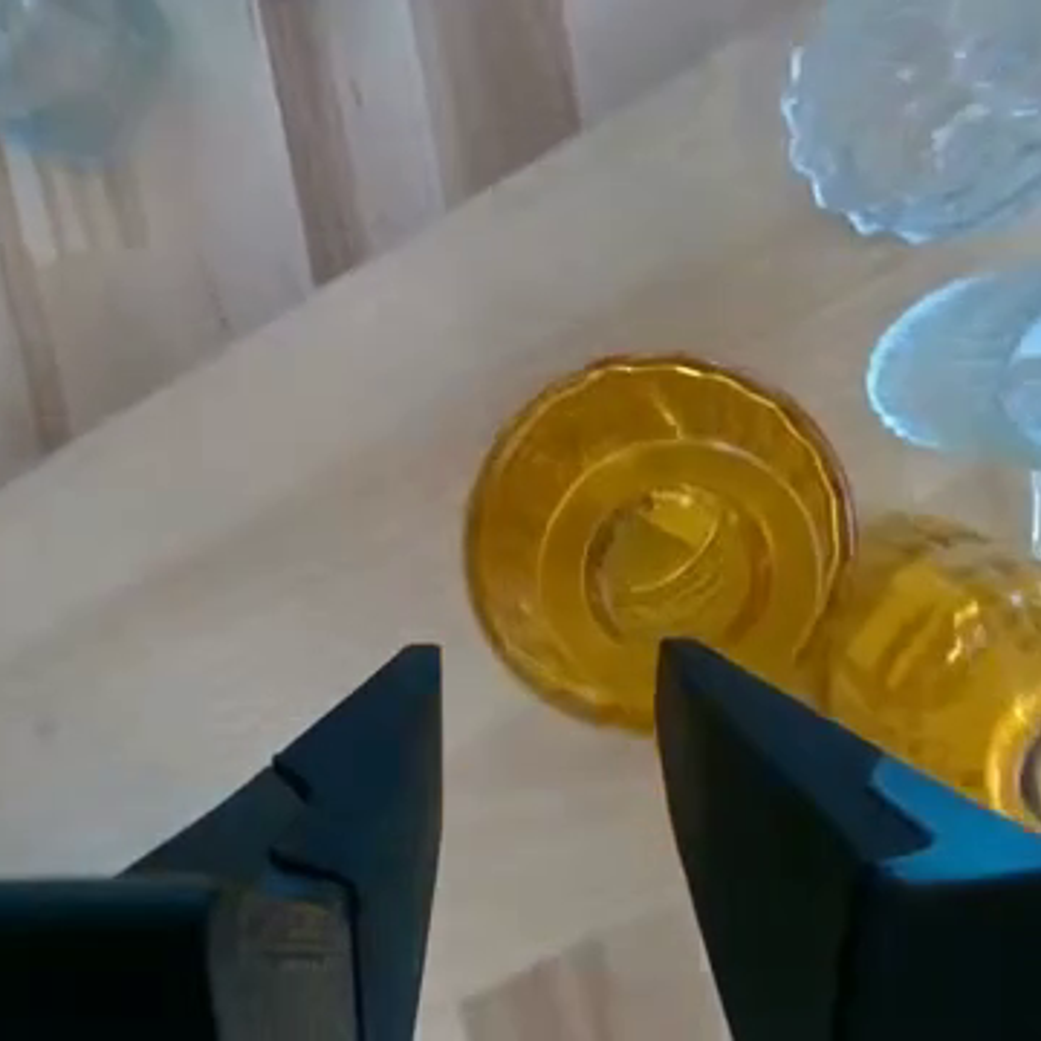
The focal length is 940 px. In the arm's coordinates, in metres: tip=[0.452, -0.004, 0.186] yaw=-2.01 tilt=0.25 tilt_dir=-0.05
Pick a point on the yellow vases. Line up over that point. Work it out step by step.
Yellow vases: pixel (660, 576)
Where the gripper would land: (556, 591)
Offset right in the picture: about 0.018 m
Offset up in the picture: about 0.003 m
Picture right, in the arm's axes = (cos(yaw), sin(yaw)) = (cos(-2.01), sin(-2.01)) = (-0.425, -0.905)
Picture up, in the arm's axes = (-sin(yaw), cos(yaw)) = (0.905, -0.425)
Move = offset right * picture right + offset up * picture up = 0.018 * (-0.425, -0.905) + 0.003 * (0.905, -0.425) = (-0.005, -0.018) m
Goal = tip + move = (0.452, -0.004) + (-0.005, -0.018) = (0.447, -0.022) m
Length of the move = sqrt((-0.005)^2 + (-0.018)^2) = 0.019 m
Already lined up (within 0.02 m)? 0.019 < 0.02, so yes
